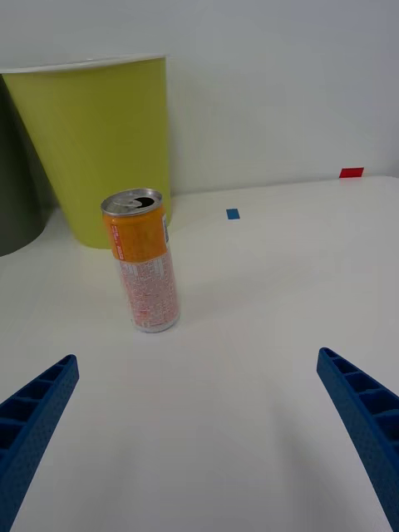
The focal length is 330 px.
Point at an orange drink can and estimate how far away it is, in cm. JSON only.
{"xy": [137, 231], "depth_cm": 25.7}
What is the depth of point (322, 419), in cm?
24.0
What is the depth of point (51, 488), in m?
0.215
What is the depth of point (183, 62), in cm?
49.6
